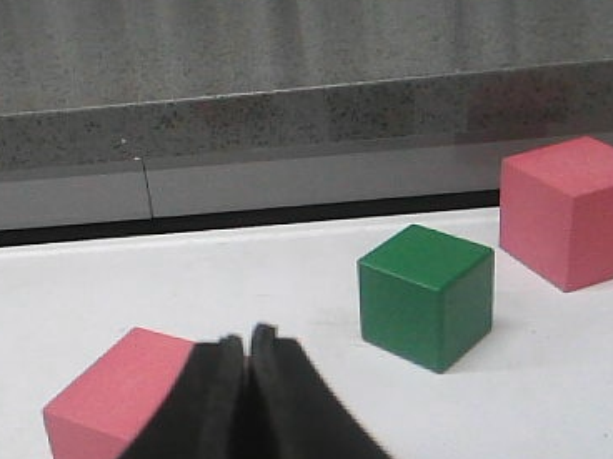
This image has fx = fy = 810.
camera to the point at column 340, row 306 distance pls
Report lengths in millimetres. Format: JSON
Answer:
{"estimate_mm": 467}
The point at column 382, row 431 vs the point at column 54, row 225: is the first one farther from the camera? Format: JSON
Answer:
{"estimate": false}
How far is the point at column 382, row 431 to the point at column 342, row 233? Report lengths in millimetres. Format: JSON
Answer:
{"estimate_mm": 186}
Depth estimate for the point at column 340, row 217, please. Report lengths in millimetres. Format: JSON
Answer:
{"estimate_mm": 565}
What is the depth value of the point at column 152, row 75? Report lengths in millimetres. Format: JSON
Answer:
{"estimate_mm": 564}
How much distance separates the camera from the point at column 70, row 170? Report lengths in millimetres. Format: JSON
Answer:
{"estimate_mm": 538}
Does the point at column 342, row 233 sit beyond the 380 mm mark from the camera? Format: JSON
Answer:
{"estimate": true}
